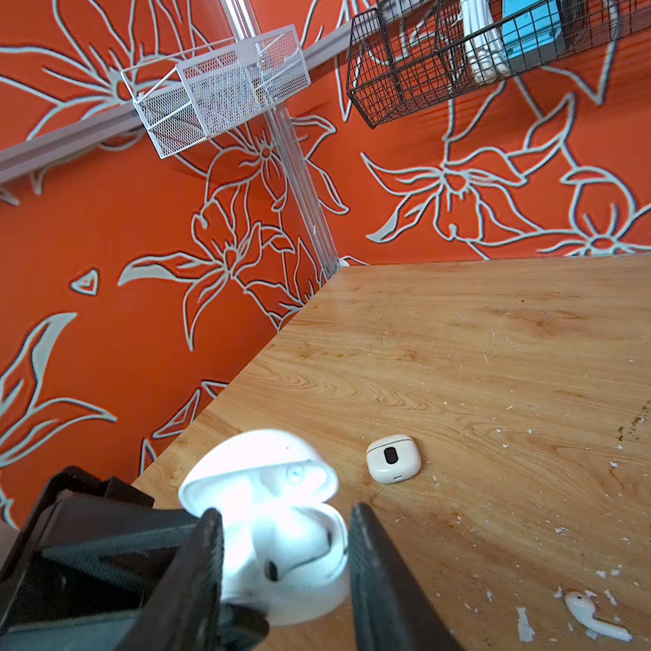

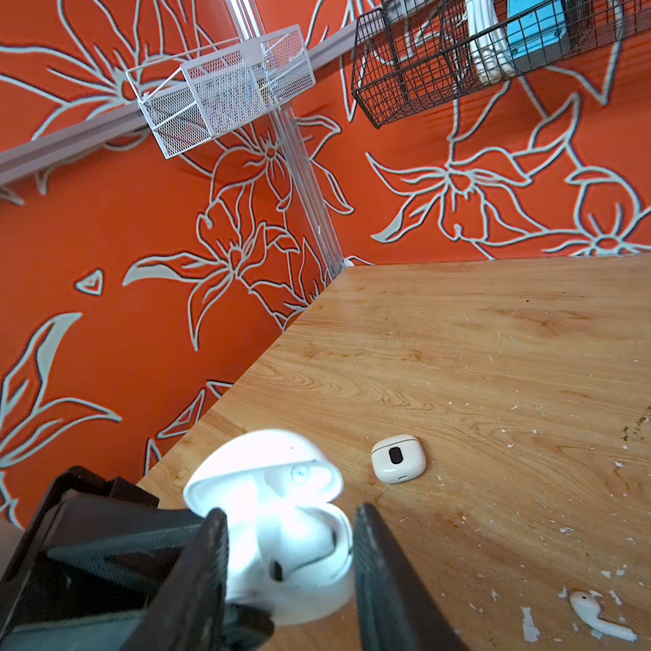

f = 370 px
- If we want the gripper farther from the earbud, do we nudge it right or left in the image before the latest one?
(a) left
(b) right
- (a)
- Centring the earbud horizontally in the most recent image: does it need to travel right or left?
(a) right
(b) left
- (b)
